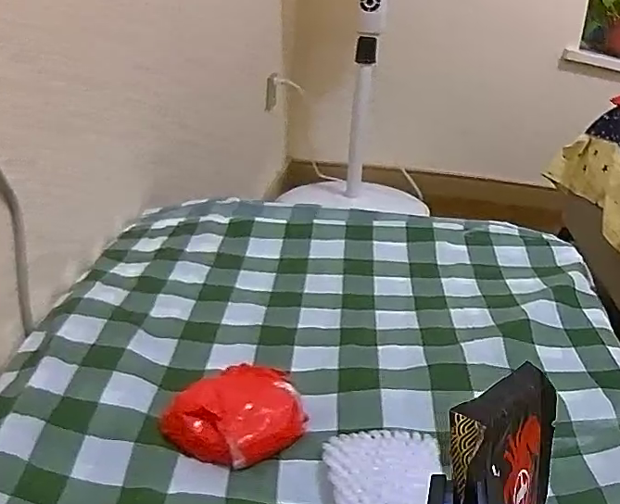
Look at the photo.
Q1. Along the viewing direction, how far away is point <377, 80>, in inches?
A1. The camera is 59.9 inches from point <377, 80>.

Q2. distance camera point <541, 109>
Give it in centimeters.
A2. Depth: 150.4 centimeters.

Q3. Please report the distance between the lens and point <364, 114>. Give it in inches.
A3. It's 54.1 inches away.

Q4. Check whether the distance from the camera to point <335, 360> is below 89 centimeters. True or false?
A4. true

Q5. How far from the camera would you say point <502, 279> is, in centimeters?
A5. That's 49.9 centimeters.

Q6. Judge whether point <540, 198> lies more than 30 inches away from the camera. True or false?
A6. true

